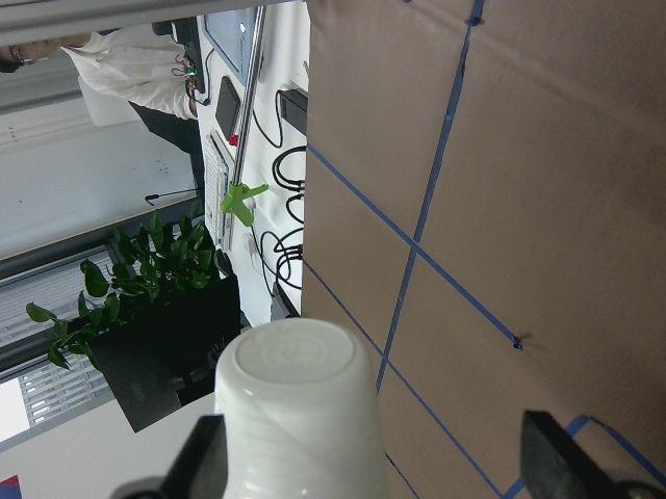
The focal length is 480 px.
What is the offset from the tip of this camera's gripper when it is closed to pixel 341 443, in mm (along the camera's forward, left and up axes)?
(6, 10, -8)

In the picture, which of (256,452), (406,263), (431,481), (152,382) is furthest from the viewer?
(152,382)

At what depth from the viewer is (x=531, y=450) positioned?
0.452 feet

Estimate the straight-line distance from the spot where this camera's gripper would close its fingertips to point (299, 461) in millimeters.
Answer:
27

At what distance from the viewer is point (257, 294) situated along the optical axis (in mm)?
1431

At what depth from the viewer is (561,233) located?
387mm

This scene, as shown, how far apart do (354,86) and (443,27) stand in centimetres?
15.4

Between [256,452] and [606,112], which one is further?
[606,112]

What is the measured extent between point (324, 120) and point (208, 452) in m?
0.54

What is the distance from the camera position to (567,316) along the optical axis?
0.41 meters

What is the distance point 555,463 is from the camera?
12.2cm

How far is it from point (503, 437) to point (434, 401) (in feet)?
0.39

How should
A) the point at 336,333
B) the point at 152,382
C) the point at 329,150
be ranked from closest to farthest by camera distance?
the point at 336,333, the point at 329,150, the point at 152,382

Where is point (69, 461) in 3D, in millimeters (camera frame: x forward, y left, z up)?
(2259, 1272, -1014)

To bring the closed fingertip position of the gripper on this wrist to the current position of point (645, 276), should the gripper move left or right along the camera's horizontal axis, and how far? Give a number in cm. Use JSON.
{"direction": "right", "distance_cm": 20.7}

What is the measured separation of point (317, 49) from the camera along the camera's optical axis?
0.58 meters

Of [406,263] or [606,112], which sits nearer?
[606,112]

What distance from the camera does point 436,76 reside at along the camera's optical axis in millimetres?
437

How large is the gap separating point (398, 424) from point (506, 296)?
41.0 centimetres

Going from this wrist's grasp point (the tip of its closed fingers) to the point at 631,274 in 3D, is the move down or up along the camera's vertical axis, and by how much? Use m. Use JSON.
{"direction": "up", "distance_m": 0.039}

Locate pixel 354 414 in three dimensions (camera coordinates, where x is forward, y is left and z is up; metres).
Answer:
(0.168, -0.005, -0.059)

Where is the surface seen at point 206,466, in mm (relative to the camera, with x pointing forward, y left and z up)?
(124, 34, -57)

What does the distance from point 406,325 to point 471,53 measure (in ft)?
1.20

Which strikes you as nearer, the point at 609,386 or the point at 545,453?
the point at 545,453

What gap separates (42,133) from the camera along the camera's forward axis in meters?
3.07

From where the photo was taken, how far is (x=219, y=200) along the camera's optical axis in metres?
1.31

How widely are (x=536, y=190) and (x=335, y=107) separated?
289mm
